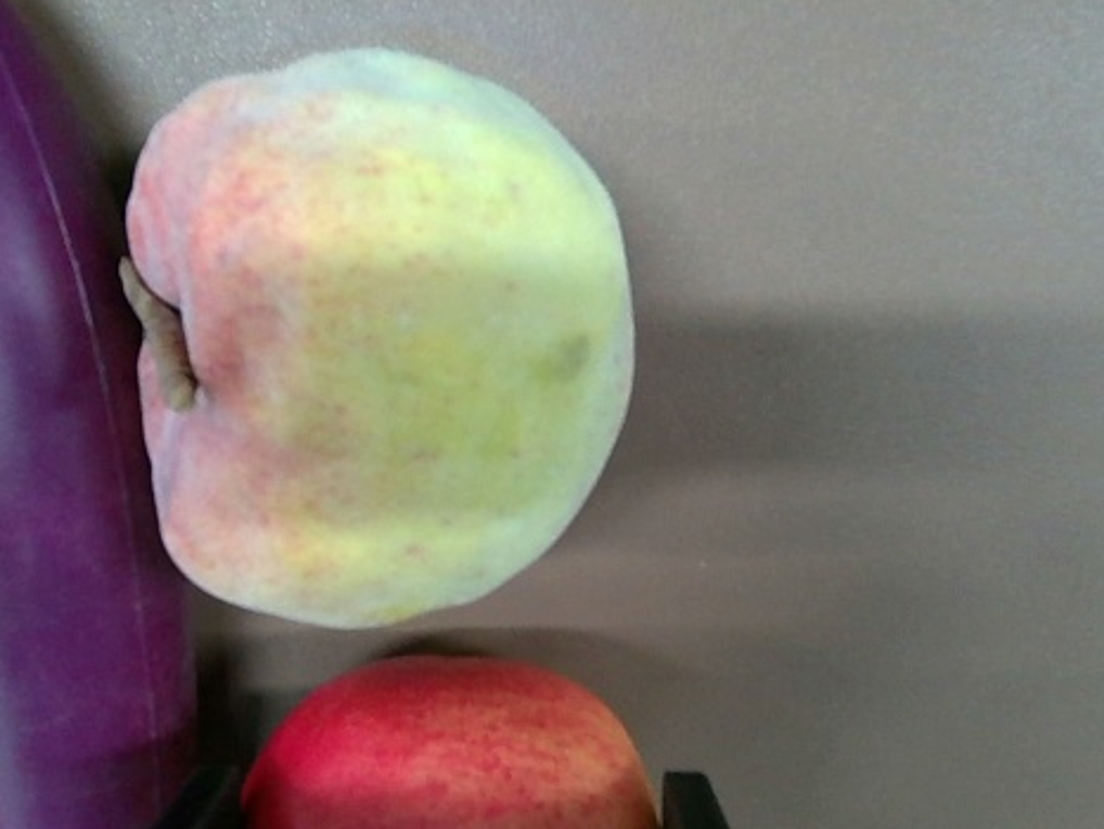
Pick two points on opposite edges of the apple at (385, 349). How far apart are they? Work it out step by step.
Real span ≈ 7.1 cm
Opposite edges: (346, 50), (420, 612)
Span in pixels = sqrt((420 - 346)^2 + (612 - 50)^2) = 567 px
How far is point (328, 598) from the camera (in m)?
0.118
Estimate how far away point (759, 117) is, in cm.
16.3
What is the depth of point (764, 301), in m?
0.172
